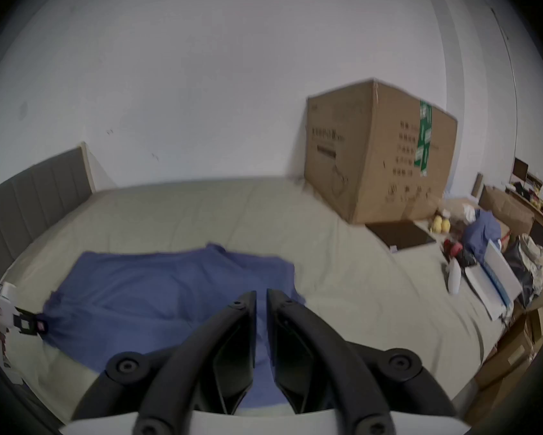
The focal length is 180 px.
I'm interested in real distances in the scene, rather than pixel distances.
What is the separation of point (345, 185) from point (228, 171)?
69.2cm

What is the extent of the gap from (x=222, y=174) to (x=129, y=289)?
2.805 ft

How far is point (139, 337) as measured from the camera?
0.225 meters

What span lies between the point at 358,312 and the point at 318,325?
1.048 feet

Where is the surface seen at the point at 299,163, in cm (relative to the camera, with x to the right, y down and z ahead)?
(17.8, -33.1, 109.3)

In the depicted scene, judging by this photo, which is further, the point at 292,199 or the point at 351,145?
the point at 292,199

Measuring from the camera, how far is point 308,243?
1.661ft

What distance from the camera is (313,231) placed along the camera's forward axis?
1.855ft

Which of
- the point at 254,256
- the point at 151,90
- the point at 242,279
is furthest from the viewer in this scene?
the point at 151,90

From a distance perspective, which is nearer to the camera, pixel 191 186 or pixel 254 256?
pixel 254 256

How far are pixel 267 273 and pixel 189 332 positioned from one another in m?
0.199

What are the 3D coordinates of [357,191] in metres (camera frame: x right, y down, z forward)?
(0.284, -0.085, 0.555)

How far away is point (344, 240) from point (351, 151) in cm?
30.1

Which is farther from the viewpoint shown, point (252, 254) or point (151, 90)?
point (151, 90)

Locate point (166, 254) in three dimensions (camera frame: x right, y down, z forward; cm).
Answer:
(-27.2, 9.8, 41.8)

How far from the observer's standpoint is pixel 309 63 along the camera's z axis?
0.788m

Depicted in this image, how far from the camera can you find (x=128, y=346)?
0.663 feet

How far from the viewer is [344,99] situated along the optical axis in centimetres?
54.8

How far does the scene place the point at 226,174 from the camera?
1.055 meters

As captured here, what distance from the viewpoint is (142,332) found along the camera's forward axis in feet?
0.774

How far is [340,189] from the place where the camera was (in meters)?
0.667

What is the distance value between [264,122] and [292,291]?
905 mm

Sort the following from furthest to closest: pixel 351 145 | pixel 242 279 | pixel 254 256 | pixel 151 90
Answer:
pixel 151 90, pixel 351 145, pixel 254 256, pixel 242 279
